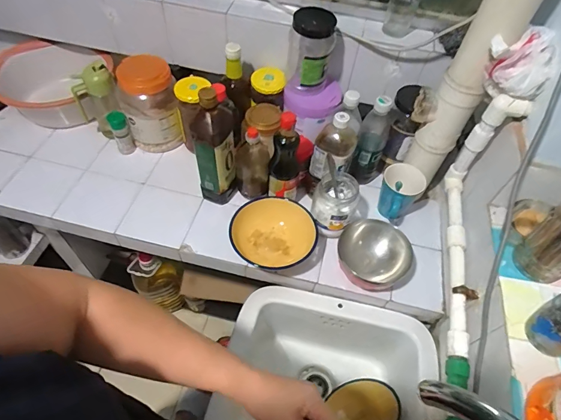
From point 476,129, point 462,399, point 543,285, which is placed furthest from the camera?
point 476,129

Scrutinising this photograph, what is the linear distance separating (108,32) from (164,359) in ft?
2.949

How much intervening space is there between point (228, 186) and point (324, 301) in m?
0.335

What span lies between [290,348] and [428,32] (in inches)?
30.59

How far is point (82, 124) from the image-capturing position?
968 mm

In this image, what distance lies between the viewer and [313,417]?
377 mm

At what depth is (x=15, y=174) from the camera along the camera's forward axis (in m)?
0.879

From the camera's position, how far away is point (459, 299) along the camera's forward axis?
0.605 meters

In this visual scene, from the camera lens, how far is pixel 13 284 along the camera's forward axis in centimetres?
29.1

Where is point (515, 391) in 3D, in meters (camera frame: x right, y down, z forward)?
(0.305, 0.238, 0.460)

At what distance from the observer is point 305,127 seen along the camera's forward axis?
0.837 metres

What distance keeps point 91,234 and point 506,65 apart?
0.870 meters

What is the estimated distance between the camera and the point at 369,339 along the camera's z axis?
834 mm

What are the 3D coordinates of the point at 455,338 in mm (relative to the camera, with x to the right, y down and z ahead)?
(275, 203, 559)

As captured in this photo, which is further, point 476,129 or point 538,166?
point 476,129

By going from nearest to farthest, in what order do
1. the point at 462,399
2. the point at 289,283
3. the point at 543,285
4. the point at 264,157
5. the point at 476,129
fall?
the point at 462,399, the point at 543,285, the point at 476,129, the point at 289,283, the point at 264,157

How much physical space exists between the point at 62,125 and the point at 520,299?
1.077 metres

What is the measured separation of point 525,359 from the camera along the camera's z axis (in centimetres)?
48.0

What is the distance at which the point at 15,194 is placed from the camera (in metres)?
0.853

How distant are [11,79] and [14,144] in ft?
0.750

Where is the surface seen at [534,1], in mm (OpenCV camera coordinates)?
(364, -297, 546)

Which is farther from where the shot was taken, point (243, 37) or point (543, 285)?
point (243, 37)

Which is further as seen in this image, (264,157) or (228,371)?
(264,157)
